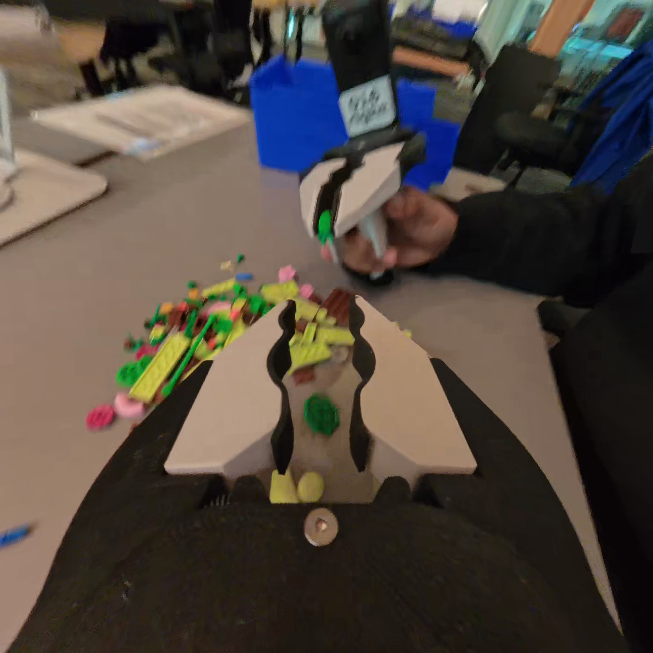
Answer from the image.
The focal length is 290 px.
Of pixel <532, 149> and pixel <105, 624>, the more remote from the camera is pixel <532, 149>.
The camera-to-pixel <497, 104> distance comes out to 202.6 cm.
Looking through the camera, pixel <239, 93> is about 194.9 cm away.
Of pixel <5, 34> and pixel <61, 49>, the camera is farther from pixel <61, 49>.
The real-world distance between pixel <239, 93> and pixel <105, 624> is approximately 255.6 cm.
